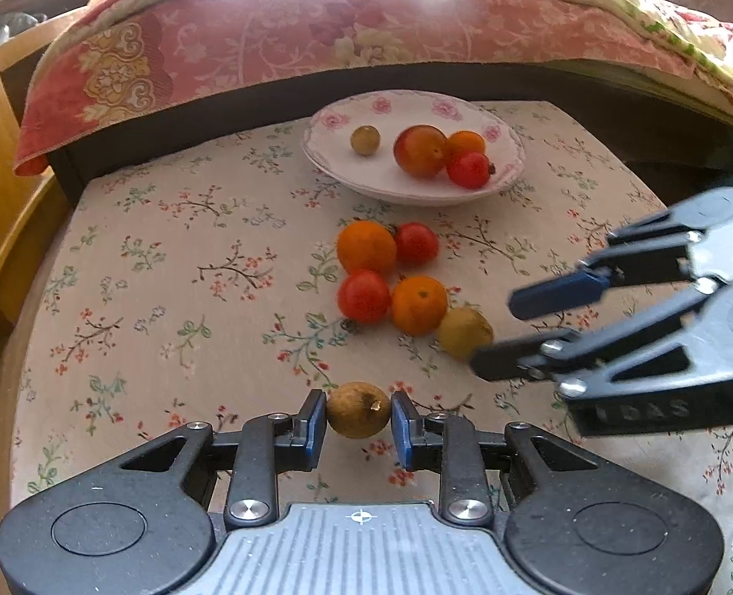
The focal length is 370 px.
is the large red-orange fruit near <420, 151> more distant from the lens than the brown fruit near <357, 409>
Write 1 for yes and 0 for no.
1

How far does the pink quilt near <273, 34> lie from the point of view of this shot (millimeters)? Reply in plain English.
The pink quilt near <273, 34> appears at a camera distance of 296 millimeters.

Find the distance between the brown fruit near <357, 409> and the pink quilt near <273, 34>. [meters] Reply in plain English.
The pink quilt near <273, 34> lies at a distance from the brown fruit near <357, 409> of about 0.358 meters.

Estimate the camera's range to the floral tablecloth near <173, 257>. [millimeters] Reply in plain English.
Looking through the camera, the floral tablecloth near <173, 257> is about 245 millimeters away.

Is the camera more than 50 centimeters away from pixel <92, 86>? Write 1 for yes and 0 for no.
0

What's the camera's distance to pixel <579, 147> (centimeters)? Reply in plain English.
The range from the camera to pixel <579, 147> is 34.6 centimeters.

